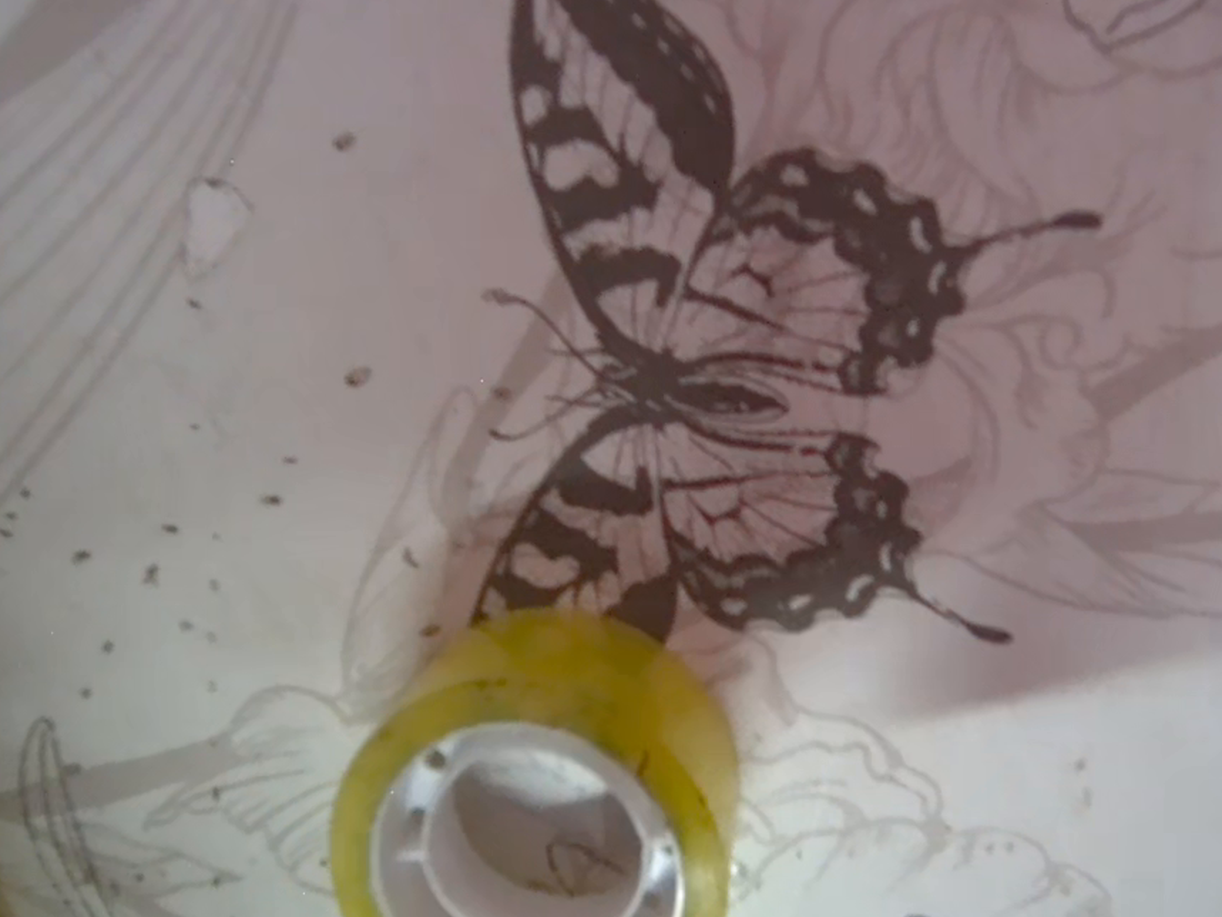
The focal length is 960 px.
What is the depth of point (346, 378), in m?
0.113
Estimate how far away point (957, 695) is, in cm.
11.5
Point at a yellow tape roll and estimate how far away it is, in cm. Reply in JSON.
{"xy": [540, 792], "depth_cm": 12.4}
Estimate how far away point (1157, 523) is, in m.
0.109
